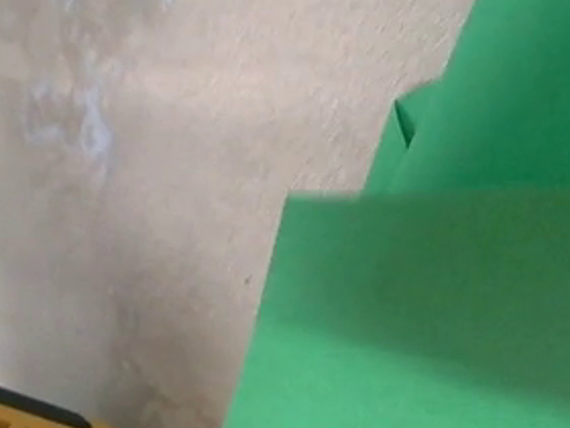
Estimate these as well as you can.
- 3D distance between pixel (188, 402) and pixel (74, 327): 0.046 metres
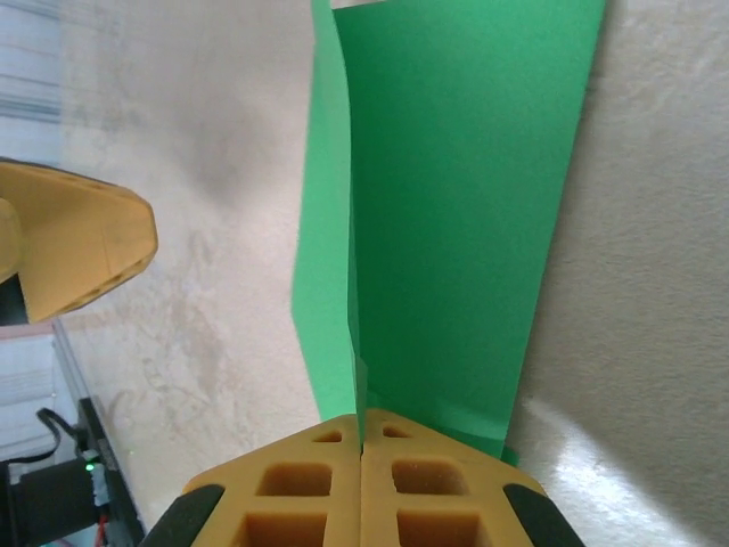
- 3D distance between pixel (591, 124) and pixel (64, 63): 0.558 metres
